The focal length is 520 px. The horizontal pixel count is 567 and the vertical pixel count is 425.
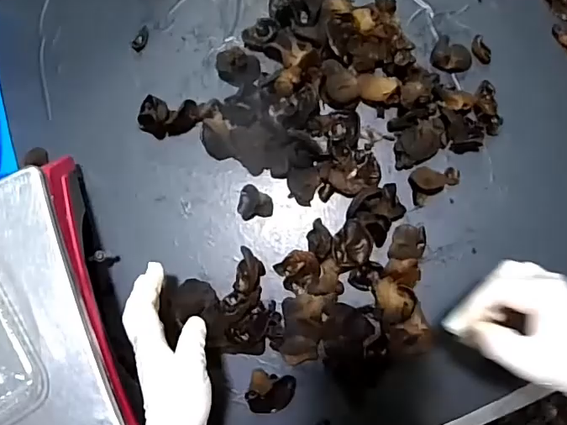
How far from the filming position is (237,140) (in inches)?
17.66

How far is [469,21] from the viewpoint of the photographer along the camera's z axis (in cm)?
47.0

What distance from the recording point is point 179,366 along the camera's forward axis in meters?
0.347

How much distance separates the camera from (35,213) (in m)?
0.358

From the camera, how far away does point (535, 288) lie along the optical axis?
0.315 m

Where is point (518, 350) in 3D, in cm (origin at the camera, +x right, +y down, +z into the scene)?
(15.0, 8.7, 29.6)

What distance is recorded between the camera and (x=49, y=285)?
349 mm

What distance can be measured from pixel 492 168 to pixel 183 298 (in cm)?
30.3

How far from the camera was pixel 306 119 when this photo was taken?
431 millimetres

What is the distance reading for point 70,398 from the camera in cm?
34.0

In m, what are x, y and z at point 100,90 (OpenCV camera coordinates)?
(-0.181, -0.121, 0.480)

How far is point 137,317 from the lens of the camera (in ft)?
1.247

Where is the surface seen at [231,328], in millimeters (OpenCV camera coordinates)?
(-43, 98, 427)
